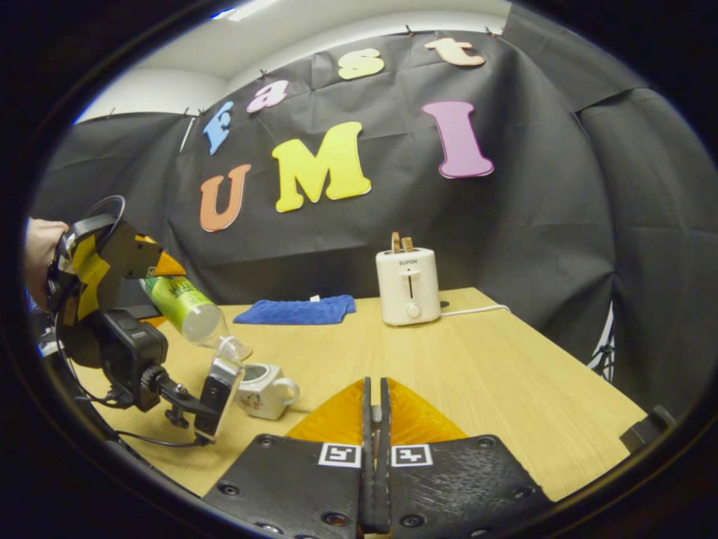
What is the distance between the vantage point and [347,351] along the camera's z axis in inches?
15.29

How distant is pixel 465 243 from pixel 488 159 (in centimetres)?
29.1

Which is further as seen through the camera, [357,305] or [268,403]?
[357,305]

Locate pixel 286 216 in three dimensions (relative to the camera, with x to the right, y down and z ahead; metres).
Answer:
(-0.255, -0.207, 0.781)

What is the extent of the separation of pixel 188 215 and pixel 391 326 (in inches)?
44.40

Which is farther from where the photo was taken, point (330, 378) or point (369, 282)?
point (369, 282)

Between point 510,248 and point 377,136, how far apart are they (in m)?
0.563

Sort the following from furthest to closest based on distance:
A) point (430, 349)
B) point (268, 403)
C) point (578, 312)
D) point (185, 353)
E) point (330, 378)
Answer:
1. point (578, 312)
2. point (185, 353)
3. point (430, 349)
4. point (330, 378)
5. point (268, 403)

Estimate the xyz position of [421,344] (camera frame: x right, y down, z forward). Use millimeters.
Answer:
(103, 143, 369)

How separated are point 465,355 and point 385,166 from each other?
613 mm

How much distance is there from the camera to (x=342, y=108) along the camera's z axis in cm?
68.7

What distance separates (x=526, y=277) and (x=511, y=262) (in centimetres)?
6.6

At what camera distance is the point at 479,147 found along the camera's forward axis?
52.3 centimetres

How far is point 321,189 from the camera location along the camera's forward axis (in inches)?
28.85

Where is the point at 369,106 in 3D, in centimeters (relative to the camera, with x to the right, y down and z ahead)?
(1.7, -65.0, 65.2)

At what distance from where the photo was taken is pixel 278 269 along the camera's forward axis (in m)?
0.799

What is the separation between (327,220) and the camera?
2.409 feet

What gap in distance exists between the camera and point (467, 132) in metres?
0.521

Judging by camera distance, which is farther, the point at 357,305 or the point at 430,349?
the point at 357,305

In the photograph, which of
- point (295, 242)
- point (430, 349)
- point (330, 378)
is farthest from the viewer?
point (295, 242)

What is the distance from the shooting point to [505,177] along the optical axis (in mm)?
528

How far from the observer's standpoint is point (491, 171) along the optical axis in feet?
1.746

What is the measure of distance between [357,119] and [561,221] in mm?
743
